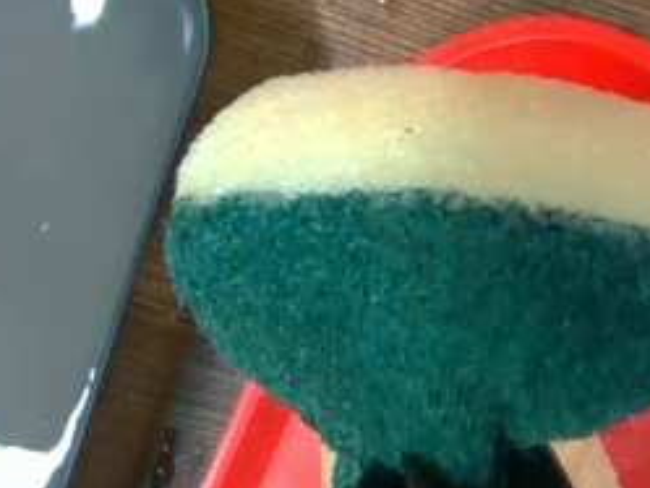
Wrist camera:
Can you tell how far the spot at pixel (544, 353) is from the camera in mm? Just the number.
77

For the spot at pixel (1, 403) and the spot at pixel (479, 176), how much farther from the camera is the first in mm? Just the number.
151

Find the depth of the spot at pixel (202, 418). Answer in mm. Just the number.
227

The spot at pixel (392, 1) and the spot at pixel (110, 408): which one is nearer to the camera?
spot at pixel (392, 1)

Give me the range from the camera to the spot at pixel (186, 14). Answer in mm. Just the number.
200

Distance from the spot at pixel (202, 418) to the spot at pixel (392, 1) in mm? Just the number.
115

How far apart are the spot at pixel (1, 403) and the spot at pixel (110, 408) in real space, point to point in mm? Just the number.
26

